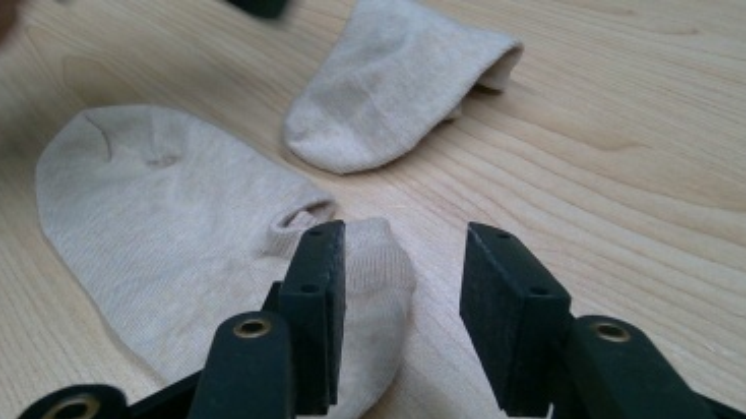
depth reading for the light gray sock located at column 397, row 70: 0.18 metres
